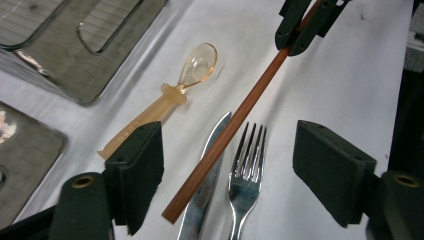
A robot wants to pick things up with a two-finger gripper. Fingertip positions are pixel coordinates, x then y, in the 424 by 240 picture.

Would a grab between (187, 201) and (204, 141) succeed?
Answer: No

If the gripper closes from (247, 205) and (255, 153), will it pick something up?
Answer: No

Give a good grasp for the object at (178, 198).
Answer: [[164, 191], [207, 221]]

